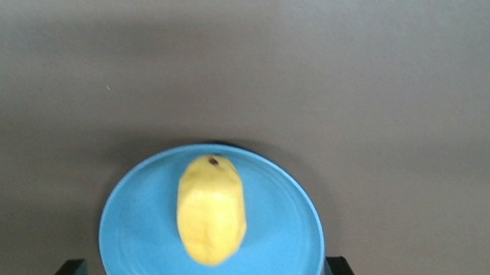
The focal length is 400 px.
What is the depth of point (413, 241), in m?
0.359
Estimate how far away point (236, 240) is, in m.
0.311
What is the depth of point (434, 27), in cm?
30.8
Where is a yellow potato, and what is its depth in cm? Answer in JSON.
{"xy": [211, 199], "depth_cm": 29.3}
